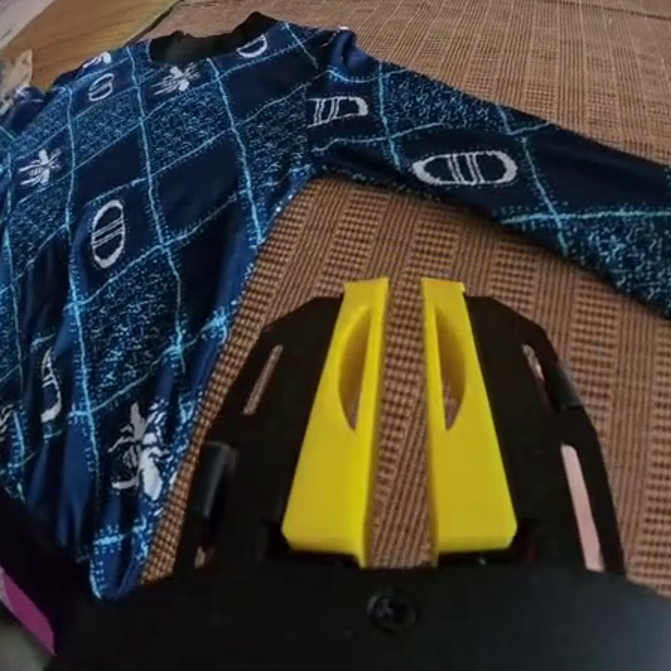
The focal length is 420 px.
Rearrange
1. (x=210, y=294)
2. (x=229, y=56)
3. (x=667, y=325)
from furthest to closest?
(x=229, y=56) → (x=210, y=294) → (x=667, y=325)

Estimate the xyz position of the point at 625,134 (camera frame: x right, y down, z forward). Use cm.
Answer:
(27.9, -19.3, 31.6)

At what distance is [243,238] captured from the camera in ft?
1.161

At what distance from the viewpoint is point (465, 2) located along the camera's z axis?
46.8cm

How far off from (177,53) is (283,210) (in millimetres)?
420

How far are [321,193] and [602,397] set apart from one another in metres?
0.292

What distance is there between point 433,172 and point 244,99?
27.6 cm

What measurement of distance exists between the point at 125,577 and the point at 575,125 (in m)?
0.560

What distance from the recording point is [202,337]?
337 mm

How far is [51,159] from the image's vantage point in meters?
0.527

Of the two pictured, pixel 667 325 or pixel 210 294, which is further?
pixel 210 294

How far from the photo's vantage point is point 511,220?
0.294m

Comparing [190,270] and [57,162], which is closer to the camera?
[190,270]

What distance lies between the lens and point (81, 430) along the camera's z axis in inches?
13.65

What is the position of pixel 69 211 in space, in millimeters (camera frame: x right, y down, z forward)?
(-332, -139, 458)

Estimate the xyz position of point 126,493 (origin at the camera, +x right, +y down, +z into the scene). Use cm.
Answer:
(-17.0, 12.8, 31.3)

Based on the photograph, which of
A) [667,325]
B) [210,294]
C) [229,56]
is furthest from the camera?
[229,56]

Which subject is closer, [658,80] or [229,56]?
[658,80]

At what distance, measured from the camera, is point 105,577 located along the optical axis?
278 mm

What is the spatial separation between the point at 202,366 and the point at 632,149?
0.430 m

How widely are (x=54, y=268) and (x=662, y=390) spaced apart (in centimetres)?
59.6

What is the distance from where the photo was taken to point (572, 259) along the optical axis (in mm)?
291

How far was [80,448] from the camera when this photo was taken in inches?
13.41
